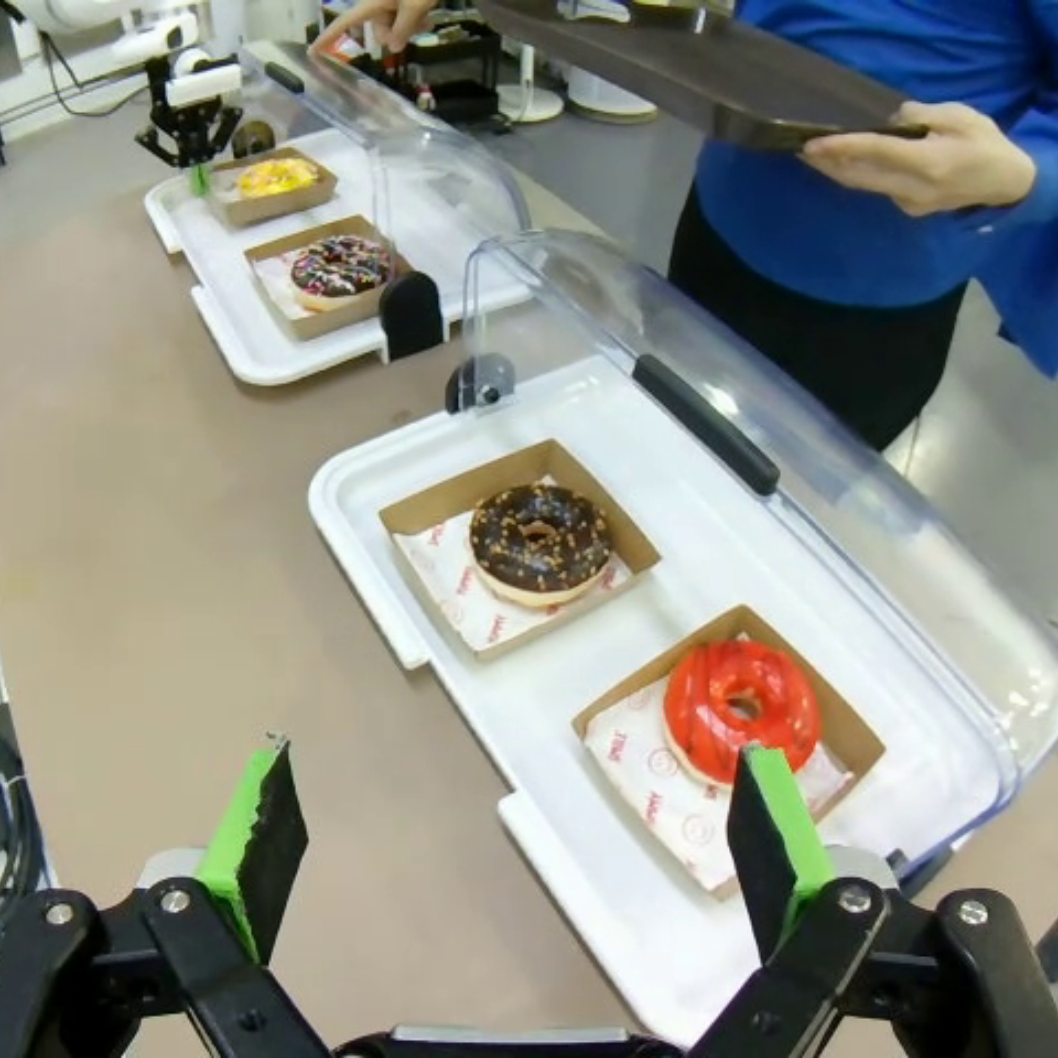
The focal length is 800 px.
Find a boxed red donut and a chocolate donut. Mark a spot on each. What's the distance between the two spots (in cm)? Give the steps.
Boxed red donut: pixel (677, 803), depth: about 43.3 cm
Chocolate donut: pixel (538, 538), depth: about 51.3 cm
Gap across the image: about 17.0 cm
Depth gap = 51.3 - 43.3 = 8.0 cm
Distance = sqrt(gap across the image^2 + depth gap^2) = sqrt(17.0^2 + 8.0^2) = 18.8 cm
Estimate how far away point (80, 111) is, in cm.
322.1
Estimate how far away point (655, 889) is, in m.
0.405
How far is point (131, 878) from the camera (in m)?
0.402
